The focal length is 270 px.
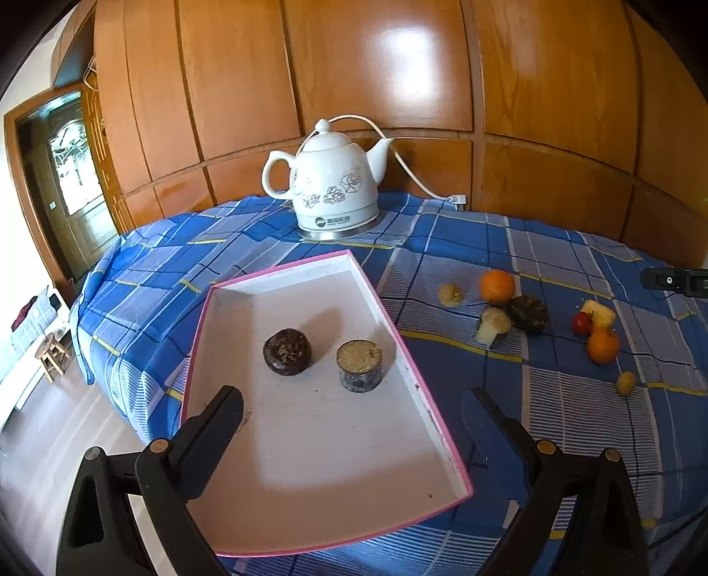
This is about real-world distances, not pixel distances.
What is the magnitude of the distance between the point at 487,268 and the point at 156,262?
0.668 meters

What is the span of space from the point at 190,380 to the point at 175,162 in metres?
0.887

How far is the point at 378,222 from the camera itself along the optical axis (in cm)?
46.5

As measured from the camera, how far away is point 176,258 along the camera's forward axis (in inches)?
19.67

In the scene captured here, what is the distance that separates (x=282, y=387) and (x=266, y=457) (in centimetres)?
6.5

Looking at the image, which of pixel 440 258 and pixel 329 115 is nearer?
pixel 440 258

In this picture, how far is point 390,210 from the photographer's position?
51.3 centimetres

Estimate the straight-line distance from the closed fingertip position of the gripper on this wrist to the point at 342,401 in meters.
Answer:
0.089

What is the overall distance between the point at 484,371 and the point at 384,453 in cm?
11.3

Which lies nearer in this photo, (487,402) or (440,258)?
(487,402)

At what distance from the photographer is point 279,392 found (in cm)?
22.2

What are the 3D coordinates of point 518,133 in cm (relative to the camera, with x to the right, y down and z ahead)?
(31.9, -33.6, 36.6)

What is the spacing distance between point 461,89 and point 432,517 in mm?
612

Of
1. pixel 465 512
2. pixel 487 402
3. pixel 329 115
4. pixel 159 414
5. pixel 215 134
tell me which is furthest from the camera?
pixel 215 134

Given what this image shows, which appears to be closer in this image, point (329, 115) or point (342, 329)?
point (342, 329)

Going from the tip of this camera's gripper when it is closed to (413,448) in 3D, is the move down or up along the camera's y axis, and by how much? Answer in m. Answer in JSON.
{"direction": "down", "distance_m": 0.064}

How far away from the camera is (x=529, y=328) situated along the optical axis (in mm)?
234

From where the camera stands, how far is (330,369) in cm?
23.6

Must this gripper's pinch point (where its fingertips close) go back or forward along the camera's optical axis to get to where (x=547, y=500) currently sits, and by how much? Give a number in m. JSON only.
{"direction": "back", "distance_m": 0.090}

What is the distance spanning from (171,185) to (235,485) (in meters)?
1.040

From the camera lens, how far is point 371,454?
17.3 cm

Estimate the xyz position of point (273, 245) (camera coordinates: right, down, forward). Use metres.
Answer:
(-0.134, -0.108, 0.446)

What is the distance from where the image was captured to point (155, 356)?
243 millimetres

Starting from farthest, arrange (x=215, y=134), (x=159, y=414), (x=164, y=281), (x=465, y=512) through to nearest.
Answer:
(x=215, y=134) → (x=164, y=281) → (x=159, y=414) → (x=465, y=512)

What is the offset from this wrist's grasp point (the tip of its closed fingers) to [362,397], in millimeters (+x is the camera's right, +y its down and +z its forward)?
(9, 36, 80)

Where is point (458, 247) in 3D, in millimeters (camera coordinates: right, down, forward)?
(157, -90, 375)

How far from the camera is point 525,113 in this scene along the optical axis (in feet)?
1.095
